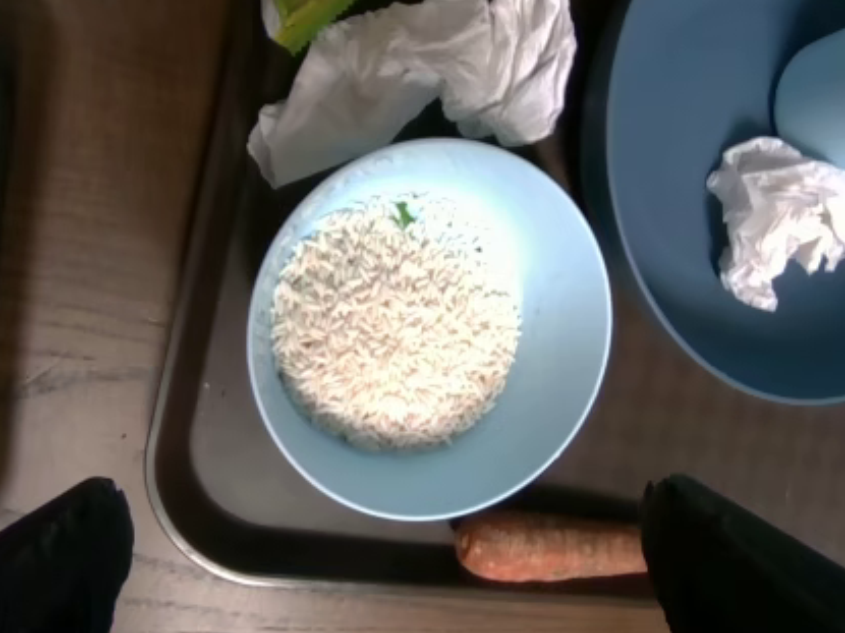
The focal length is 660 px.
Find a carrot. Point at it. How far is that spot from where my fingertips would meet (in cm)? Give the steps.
Where the fingertips would meet: at (375, 512), depth ≈ 9.5 cm
Carrot: at (520, 548), depth ≈ 24.7 cm
Forward = object depth - fingertip depth = 24.7 - 9.5 = 15.2 cm
Right of the fingertips ≈ 5.3 cm
Down from the fingertips ≈ 6.8 cm
Distance = √(forward² + right² + down²) = √(15.2² + 5.3² + 6.8²) = 17.5 cm
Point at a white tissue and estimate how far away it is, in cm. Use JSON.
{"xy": [809, 214], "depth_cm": 25.2}
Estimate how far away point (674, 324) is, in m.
0.26
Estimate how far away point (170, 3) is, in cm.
21.7
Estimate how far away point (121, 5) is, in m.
0.21
